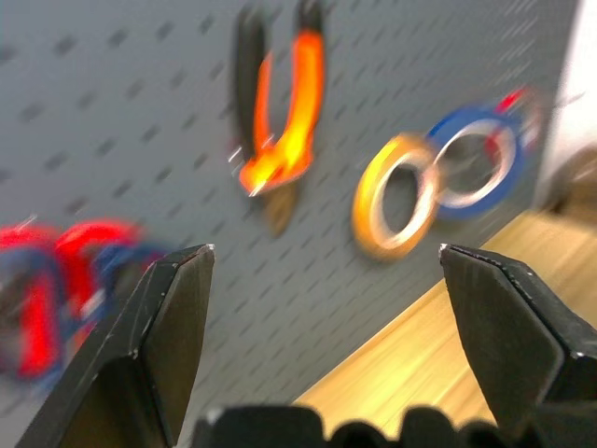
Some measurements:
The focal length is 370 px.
(1) whats closer to the camera point (144, 414) or point (300, 70)
Solution: Should be point (144, 414).
(2) Range to point (411, 265), in metres? No need to be exact.
Solution: That's 0.42 m.
(3) Does point (67, 181) fall at a range of less than 0.08 m from the camera?
Solution: no
